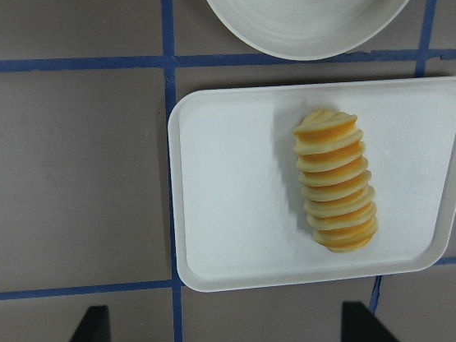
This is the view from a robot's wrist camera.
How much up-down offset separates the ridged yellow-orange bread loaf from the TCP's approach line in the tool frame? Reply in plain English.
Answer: Should be 1.3 inches up.
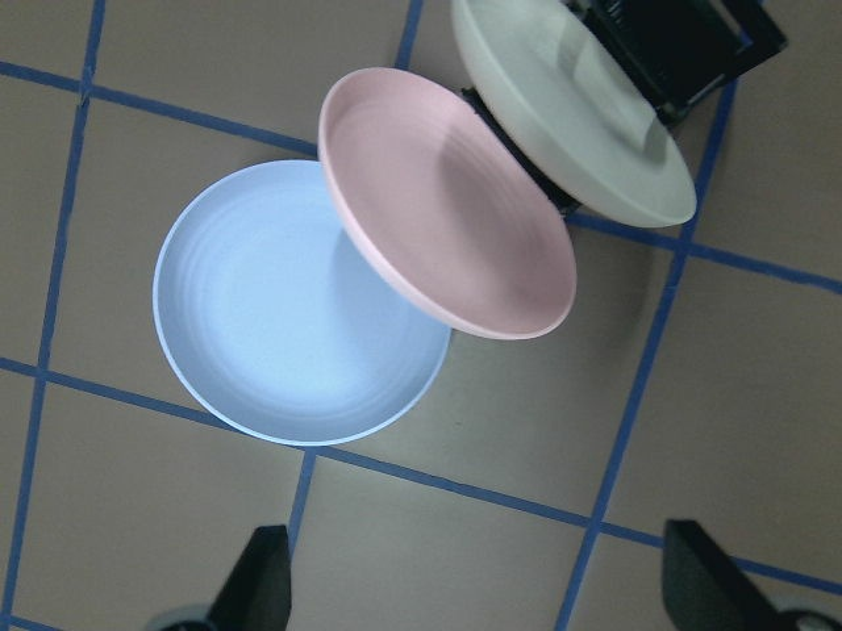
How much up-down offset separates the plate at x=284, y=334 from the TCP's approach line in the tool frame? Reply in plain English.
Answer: Should be 0.5 inches up.
